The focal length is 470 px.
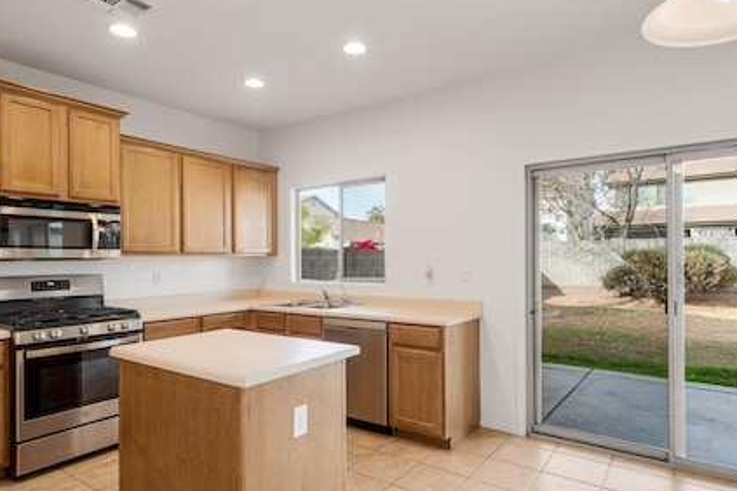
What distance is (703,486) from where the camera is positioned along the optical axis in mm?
2668

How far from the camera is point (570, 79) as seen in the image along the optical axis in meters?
3.33

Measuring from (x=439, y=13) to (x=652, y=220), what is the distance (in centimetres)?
192

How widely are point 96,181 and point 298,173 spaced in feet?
6.43

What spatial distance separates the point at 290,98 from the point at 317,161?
748 millimetres

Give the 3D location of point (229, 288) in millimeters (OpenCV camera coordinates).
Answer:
(-1481, 462, 4943)

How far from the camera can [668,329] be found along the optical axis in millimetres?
2991

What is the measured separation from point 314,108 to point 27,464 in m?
3.49

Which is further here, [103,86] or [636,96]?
[103,86]

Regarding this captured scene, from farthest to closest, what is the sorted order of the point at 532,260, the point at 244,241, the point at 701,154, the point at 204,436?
the point at 244,241, the point at 532,260, the point at 701,154, the point at 204,436

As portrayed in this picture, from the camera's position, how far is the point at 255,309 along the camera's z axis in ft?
14.1

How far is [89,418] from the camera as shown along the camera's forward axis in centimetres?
309

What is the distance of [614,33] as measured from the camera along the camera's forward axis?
3.00 m

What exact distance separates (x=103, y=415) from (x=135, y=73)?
2.54 meters

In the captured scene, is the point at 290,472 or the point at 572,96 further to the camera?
the point at 572,96

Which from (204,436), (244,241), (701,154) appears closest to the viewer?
(204,436)

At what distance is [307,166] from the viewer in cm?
486

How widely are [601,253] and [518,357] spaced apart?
38.1 inches

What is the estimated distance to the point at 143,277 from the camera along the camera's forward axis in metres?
4.19

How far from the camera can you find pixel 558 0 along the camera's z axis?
265 centimetres

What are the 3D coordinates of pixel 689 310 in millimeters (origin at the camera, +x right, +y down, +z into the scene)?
(2048, 422, 2950)

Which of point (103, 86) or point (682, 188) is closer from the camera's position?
point (682, 188)

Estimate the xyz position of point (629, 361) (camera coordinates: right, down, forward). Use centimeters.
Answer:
(185, 82, 326)
